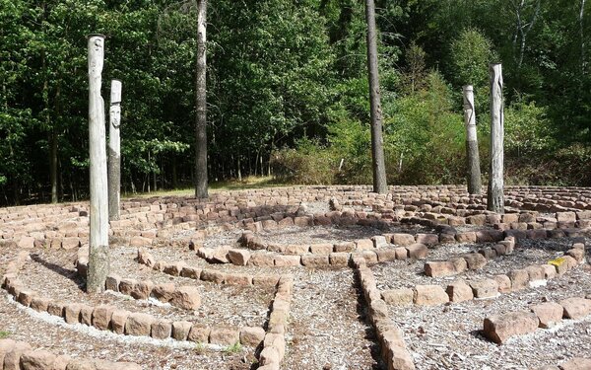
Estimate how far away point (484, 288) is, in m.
4.555
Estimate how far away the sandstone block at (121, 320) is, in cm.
407.8
